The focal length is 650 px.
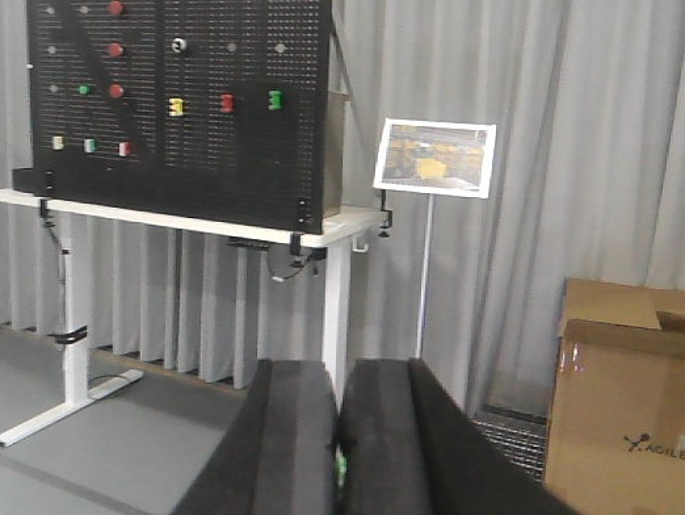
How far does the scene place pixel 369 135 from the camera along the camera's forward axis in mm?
2222

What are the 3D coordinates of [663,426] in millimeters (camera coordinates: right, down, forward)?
(734, 386, 1520)

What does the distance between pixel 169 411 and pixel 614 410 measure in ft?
5.29

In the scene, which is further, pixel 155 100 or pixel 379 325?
pixel 379 325

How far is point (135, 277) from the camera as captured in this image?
112.38 inches

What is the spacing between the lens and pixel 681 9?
73.11 inches

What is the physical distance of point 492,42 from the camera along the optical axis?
2.02m

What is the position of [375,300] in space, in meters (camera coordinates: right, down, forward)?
(0.118, 0.153, 2.323)

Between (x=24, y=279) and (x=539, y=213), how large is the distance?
2.41 metres

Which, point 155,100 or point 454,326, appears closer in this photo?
point 155,100

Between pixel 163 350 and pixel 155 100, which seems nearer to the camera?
pixel 155 100

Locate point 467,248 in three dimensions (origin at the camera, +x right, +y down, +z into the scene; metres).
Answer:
(0.412, -0.028, 2.143)

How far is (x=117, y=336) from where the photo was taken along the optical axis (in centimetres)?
294.1

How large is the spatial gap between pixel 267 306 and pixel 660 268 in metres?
1.38

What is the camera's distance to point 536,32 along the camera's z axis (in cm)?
198.4

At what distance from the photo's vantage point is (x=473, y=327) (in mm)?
2209

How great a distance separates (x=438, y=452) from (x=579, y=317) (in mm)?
1667

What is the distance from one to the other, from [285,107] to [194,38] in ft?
1.05

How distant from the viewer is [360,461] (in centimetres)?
9.4

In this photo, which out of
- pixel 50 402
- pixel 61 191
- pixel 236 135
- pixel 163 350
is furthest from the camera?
pixel 163 350

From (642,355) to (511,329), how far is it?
735 millimetres

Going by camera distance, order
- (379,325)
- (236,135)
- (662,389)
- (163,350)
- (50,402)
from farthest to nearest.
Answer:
(163,350) → (50,402) → (379,325) → (236,135) → (662,389)

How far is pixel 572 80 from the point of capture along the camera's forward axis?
200.0 cm
